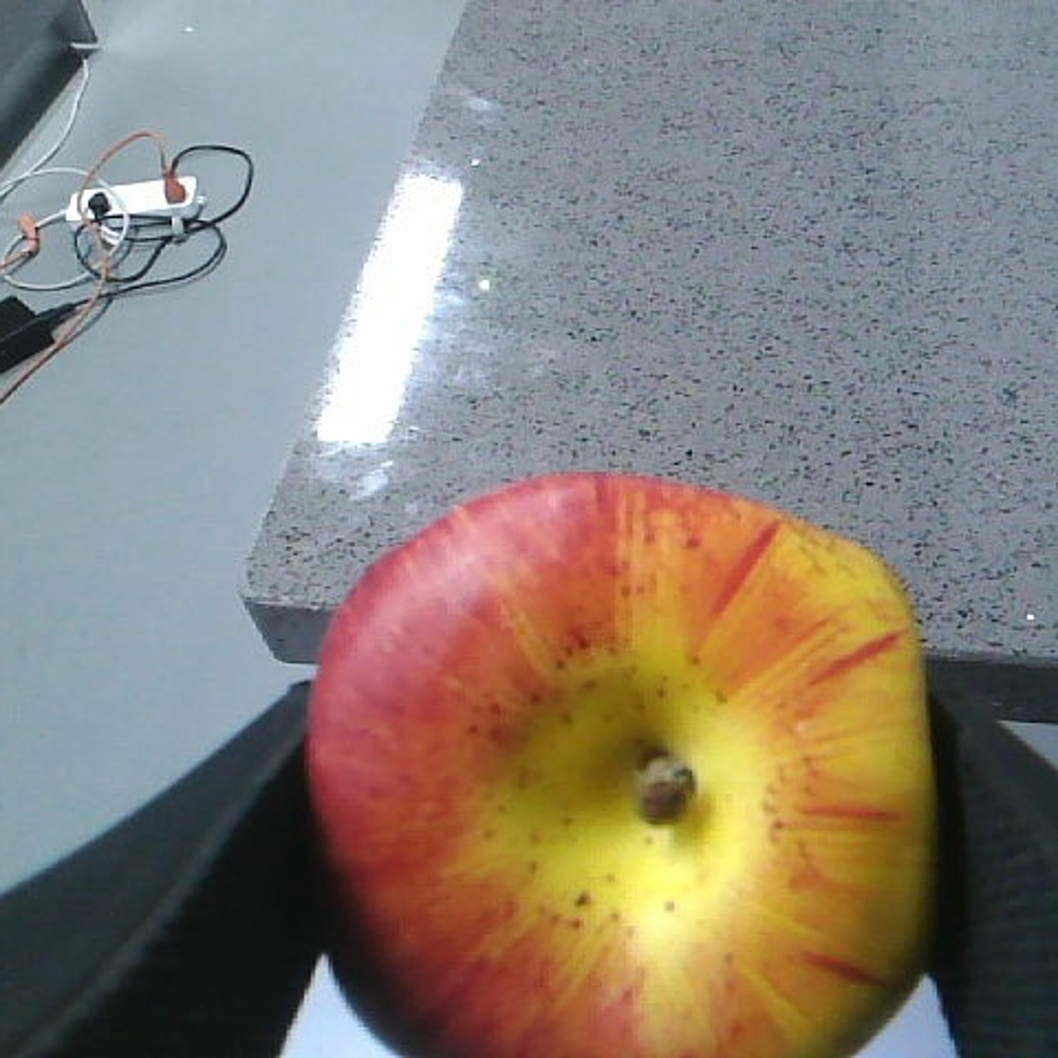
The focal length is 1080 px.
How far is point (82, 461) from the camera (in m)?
1.53
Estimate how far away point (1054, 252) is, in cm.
45.2
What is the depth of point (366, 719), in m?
0.10
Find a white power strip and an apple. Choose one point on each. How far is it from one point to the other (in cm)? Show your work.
White power strip: at (142, 199), depth ≈ 187.1 cm
Apple: at (622, 754), depth ≈ 10.0 cm
Offset in the image plane ≈ 99.7 cm
Depth offset = 187.1 - 10.0 = 177.1 cm
Straight-line distance = √(offset in the image plane² + depth offset²) = √(99.7² + 177.1²) = 203.2 cm
